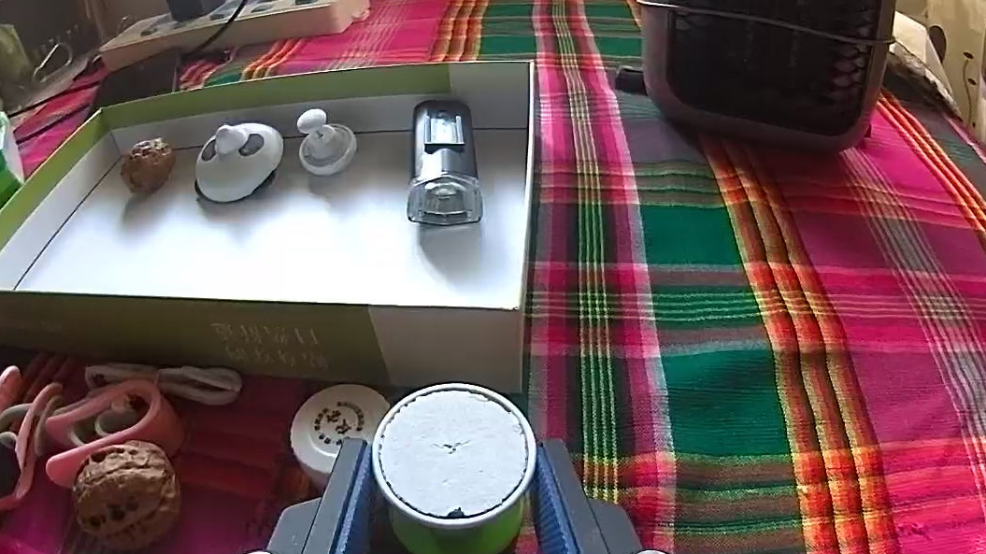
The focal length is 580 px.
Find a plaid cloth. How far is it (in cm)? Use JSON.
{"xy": [849, 370], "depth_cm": 14.9}
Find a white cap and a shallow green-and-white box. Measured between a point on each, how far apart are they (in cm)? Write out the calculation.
White cap: at (345, 412), depth: about 14.1 cm
Shallow green-and-white box: at (308, 277), depth: about 20.3 cm
Difference in the image plane: about 4.5 cm
Depth difference = 20.3 - 14.1 = 6.2 cm
Straight-line distance = sqrt(difference in the image plane^2 + depth difference^2) = sqrt(4.5^2 + 6.2^2) = 7.7 cm
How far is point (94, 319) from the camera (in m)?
0.165
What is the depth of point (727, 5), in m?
0.194
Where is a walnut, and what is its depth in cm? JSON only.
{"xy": [126, 496], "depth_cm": 12.5}
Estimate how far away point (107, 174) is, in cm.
28.2
